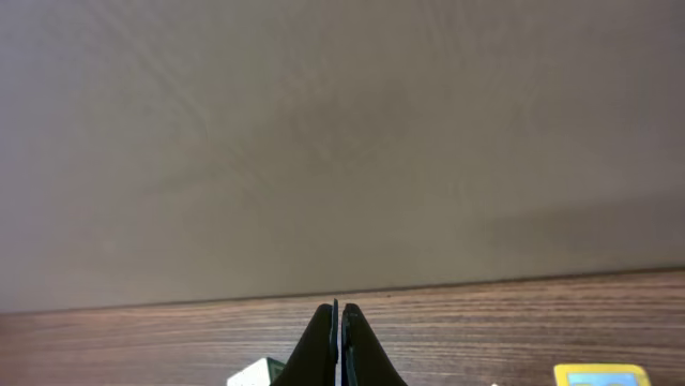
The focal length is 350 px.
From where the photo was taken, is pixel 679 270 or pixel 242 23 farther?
pixel 679 270

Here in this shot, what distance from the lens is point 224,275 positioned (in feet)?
0.845

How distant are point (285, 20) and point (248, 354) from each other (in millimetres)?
238

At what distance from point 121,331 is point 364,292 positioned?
0.263 meters

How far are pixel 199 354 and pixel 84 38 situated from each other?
0.818 ft

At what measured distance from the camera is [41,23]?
106mm

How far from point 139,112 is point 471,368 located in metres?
0.201

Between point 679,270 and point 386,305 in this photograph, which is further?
point 386,305

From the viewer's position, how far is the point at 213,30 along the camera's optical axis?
101mm

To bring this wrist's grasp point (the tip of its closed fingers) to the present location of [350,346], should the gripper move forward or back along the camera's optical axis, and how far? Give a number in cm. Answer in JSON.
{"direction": "back", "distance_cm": 2.7}

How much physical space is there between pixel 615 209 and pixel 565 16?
9.5 centimetres

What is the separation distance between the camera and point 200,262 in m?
0.244

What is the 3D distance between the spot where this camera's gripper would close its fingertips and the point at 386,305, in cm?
14.4

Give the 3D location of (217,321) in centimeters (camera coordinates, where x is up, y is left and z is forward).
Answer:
(-10.8, 10.2, 29.0)

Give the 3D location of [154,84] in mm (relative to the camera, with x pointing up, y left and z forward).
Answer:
(38, 64, 120)

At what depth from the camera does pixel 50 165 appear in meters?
0.170

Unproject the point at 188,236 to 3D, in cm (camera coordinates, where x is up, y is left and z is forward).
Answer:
(-2.7, 9.3, 21.3)

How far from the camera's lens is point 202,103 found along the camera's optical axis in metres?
0.124

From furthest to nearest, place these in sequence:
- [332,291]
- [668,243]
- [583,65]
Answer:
[332,291] > [668,243] > [583,65]

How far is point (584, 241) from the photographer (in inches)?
6.43

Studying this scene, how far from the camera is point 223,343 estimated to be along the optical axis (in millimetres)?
273

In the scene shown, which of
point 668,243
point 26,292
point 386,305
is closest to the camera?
point 668,243

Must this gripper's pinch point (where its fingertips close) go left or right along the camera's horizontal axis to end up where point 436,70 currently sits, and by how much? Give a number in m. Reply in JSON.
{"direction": "right", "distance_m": 0.029}

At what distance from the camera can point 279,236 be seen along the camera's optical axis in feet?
0.650

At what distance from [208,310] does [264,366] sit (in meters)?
0.117

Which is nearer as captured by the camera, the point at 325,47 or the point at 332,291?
the point at 325,47

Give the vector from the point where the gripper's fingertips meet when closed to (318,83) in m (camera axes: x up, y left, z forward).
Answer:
(0.070, 0.006, 0.016)
